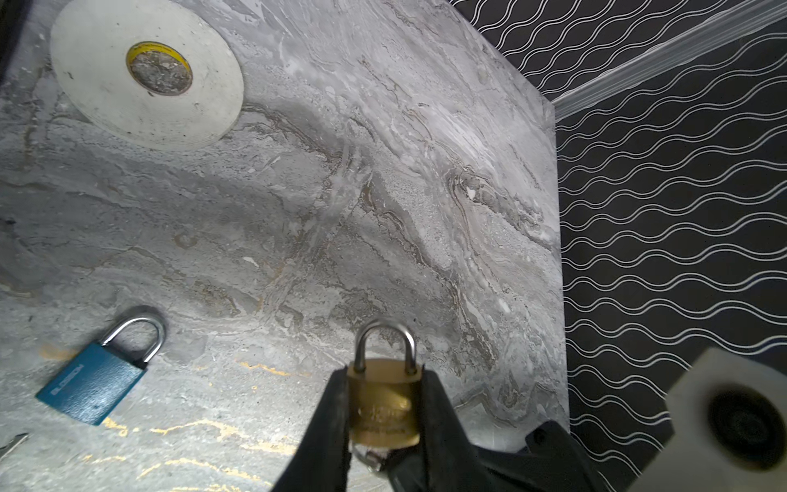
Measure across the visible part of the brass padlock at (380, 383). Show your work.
Actual size ≈ 2.2 cm
Edges: (348, 382), (419, 385)
Size in pixels = √((419 - 348)² + (385 - 382)²) = 71 px
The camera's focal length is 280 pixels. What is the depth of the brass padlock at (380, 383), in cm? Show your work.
Depth = focal length · actual size / size in pixels = 280 · 2.2 / 71 = 8.7 cm
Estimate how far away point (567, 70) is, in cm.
61.8
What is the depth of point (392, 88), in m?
0.374
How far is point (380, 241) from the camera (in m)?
0.328
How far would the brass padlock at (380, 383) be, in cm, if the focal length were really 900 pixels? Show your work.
Depth = focal length · actual size / size in pixels = 900 · 2.2 / 71 = 27.9 cm
